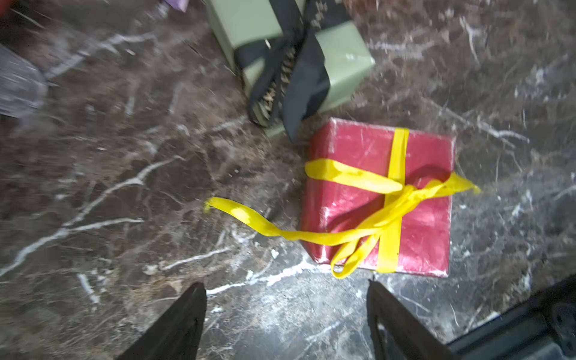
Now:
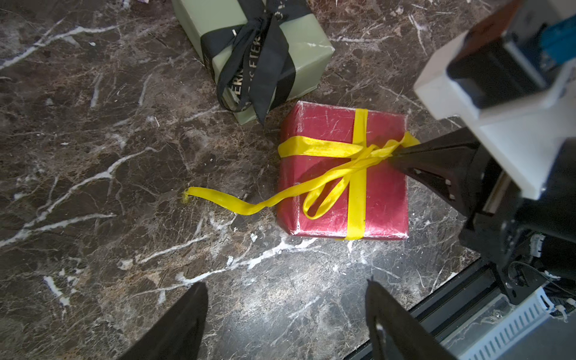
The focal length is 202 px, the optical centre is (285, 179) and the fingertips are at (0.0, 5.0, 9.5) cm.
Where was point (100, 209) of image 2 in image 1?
[130, 214]
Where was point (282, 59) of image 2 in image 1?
[317, 73]
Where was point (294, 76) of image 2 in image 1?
[328, 89]
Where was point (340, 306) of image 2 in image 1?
[361, 335]
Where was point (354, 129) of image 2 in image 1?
[392, 151]
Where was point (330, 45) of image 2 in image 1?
[368, 56]
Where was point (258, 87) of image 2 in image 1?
[290, 104]
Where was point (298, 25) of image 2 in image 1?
[335, 34]
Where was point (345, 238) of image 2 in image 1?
[374, 271]
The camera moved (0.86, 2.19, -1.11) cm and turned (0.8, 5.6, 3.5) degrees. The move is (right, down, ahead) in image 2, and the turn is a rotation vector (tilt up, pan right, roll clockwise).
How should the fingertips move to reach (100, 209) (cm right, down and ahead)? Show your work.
Same point in image 1: (130, 214)
Lens distortion: small
With the camera's turn undone = (130, 214) rotated by (-0.8, -5.6, -3.5) degrees = (98, 231)
Shift in y = 231 − 209 = 22 px
Pixels from centre = 231 − 179 = 52 px
Depth = (focal length × move down − pixels from centre × move ahead) ÷ shift = (202 × 2.19 − 52 × (-1.11)) ÷ 22 = (442.38 − (-57.72)) ÷ 22 = 500.1 ÷ 22 = 22.7 cm
Right of the camera ≈ -20.9 cm
Down from the camera ≈ 3.1 cm
From the fingertips = (right, down, depth) − fingertips = (-20.9, 3.1, 22.7) − (0.0, 5.0, 9.5) = (-20.9, -1.9, 13.2) cm
Would closing now pinch that exact spot? no
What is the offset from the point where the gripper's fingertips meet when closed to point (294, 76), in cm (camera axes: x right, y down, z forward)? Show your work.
Same point in image 1: (328, 89)
Lens distortion: small, but non-square pixels can throw off triangulation
Depth ≈ 22.4 cm
Right of the camera ≈ 1.1 cm
Down from the camera ≈ -10.8 cm
From the fingertips = (right, down, depth) − fingertips = (1.1, -10.8, 22.4) − (0.0, 5.0, 9.5) = (1.1, -15.8, 12.9) cm
Would closing now pinch that exact spot? no
